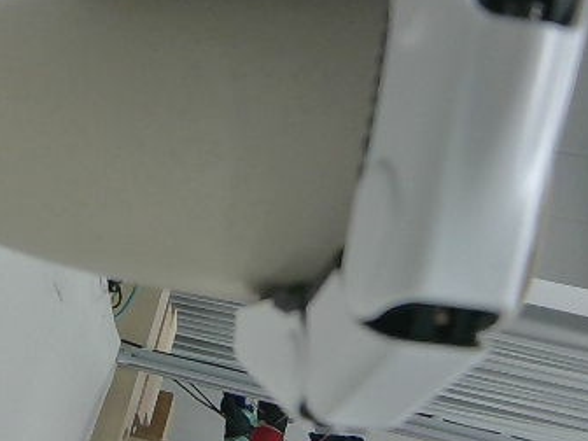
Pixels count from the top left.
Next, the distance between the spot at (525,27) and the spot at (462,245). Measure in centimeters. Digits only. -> 2.3
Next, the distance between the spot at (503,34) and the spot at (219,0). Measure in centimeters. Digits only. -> 5.1
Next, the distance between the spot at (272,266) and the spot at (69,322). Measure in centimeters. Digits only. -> 100.7
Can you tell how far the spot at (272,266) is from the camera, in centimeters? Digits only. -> 11.3
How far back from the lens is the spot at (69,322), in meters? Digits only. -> 1.067
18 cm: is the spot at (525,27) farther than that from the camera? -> No.
